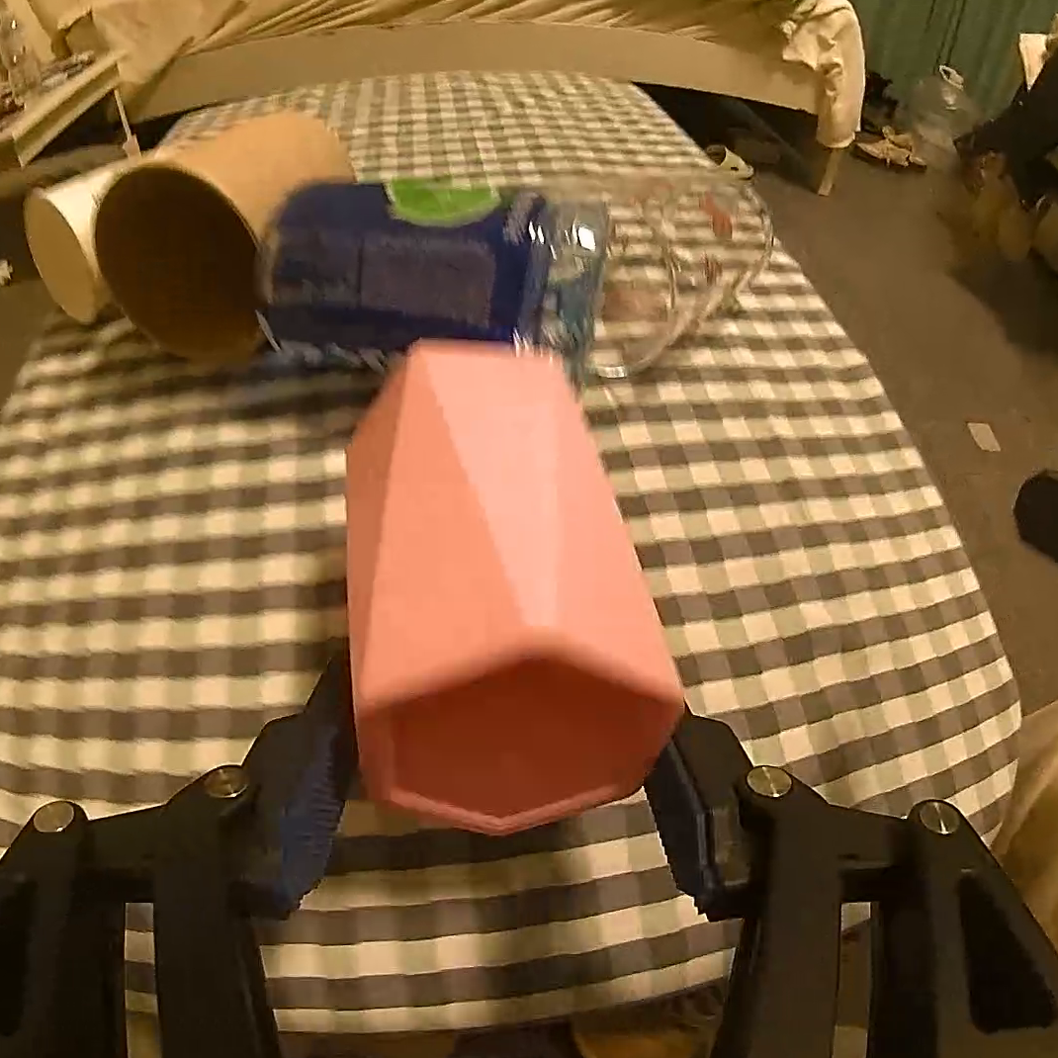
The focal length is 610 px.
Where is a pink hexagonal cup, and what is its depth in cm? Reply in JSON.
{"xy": [514, 675], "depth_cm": 8.2}
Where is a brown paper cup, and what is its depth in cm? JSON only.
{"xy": [184, 220], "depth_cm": 21.1}
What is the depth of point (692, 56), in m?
1.070
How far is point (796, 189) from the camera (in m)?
1.385
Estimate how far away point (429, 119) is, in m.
0.356
